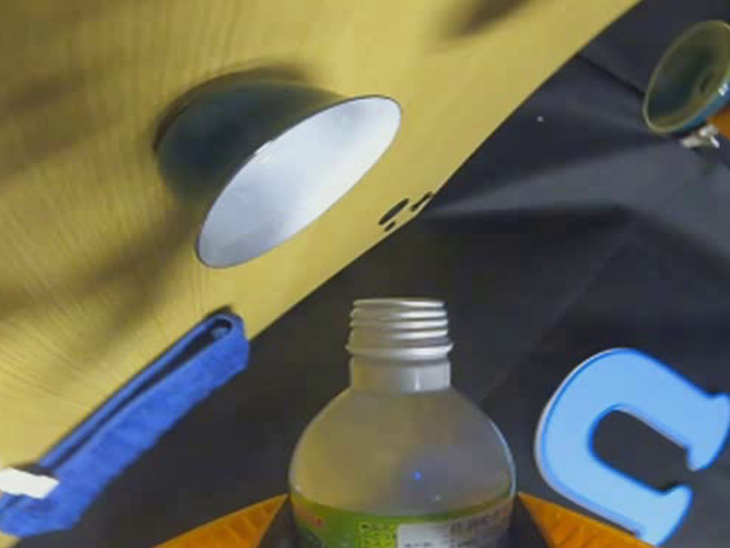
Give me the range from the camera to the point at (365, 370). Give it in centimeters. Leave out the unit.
12.0
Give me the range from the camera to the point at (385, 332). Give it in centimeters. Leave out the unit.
11.9
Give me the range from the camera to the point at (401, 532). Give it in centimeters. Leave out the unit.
9.5
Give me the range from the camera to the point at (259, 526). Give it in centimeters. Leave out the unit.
11.0
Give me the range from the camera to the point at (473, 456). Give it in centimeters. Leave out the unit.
10.8
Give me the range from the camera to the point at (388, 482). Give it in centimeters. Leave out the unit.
10.1
